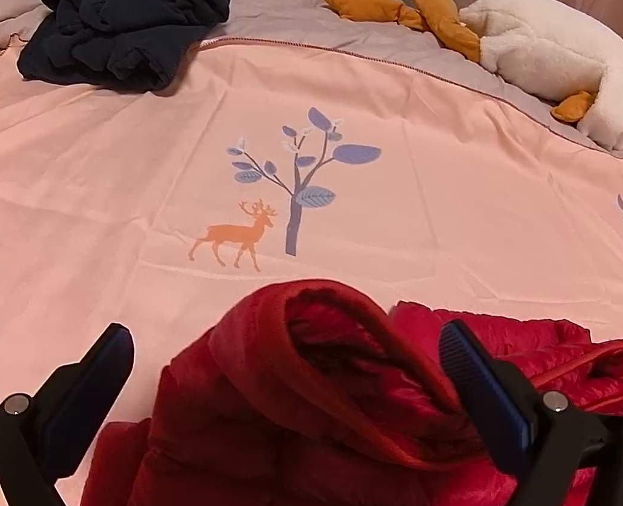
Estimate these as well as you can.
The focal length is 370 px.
**Question:** Can you tell how far the spot at x=161, y=317 is from the camera?
**Answer:** 234 mm.

**Question:** Can you tell how far the red puffer jacket @ x=310, y=467 is from the camera?
**Answer:** 122 mm.

**Question:** Can you tell how far the dark navy garment @ x=124, y=15 is from the camera?
**Answer:** 342 mm.

**Question:** Can you tell how far the white plush goose @ x=563, y=64 is from the camera?
**Answer:** 501 mm.

**Question:** Can you tell how far the pink bedspread @ x=112, y=190 is from the camera?
**Answer:** 294 mm.

